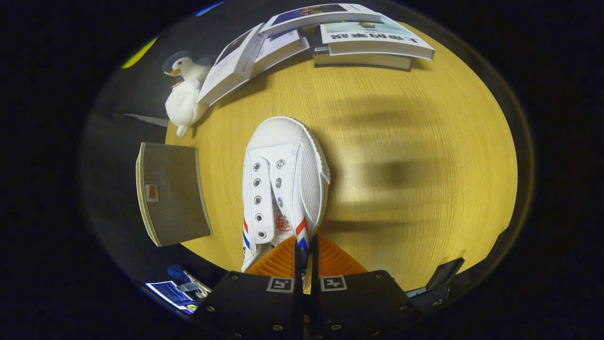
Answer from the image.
Based on this photo, what's the distance between the point at <423, 102> and the white shoe seen at <282, 183>? A rough figure will do.
Answer:
23 cm
Which is further into the scene, the point at <394, 225> or the white shoe seen at <282, 183>?
Answer:
The point at <394, 225>
Could you estimate how far the point at <434, 136> is from the camera? A rough figure will do.
Answer:
15 cm
Can you see whether the point at <323, 263> or the point at <353, 232> is farther from the camera?
Answer:
The point at <353, 232>
How far from the point at <434, 136> is the point at <394, 225>? A rough figure will do.
Answer:
15 cm
How far does the camera sit from the point at <232, 106>? A rough figure will do.
Answer:
28 cm
what is distance of the point at <423, 102> to the camera
A rough figure will do.
Answer:
15 cm
Measure how far the point at <353, 232> and the point at <232, 106> are from each other. A rough figure will do.
Answer:
36 cm
